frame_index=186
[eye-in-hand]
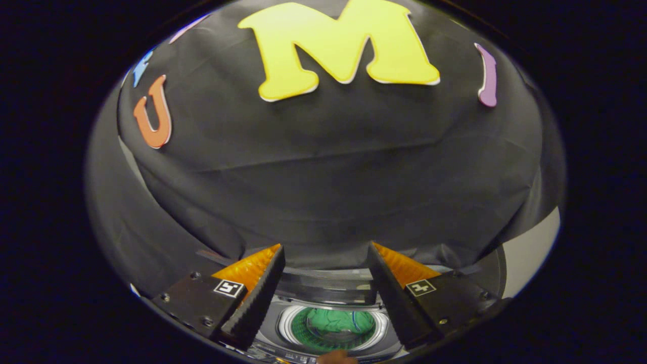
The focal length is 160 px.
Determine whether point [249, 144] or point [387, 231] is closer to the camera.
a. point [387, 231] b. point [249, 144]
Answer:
b
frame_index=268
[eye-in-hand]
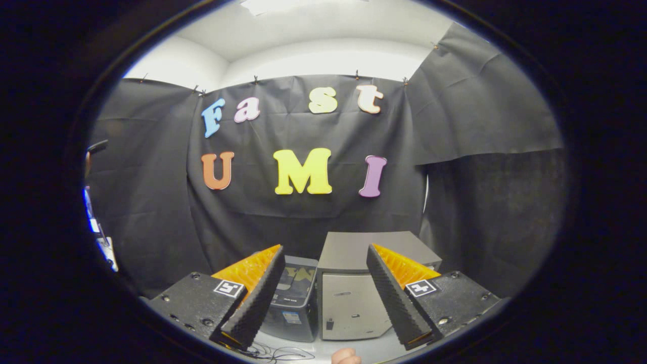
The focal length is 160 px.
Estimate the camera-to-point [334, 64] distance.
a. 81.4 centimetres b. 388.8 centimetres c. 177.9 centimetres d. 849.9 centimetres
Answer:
a
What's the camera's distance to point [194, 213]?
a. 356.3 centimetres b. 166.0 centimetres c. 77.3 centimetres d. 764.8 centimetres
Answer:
c
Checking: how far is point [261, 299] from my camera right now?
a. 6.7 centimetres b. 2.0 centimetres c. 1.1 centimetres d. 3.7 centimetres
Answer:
a
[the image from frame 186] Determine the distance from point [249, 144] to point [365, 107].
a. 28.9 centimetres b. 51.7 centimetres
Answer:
a
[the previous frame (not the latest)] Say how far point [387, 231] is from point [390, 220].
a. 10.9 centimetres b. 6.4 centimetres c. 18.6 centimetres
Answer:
b
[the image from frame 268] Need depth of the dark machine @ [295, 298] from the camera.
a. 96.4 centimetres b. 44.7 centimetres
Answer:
b
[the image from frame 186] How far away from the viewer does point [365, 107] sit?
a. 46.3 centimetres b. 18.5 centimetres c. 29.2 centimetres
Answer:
c
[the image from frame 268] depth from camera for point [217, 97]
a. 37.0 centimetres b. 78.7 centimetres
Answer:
b
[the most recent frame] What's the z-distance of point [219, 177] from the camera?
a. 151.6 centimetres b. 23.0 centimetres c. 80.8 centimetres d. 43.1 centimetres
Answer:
c
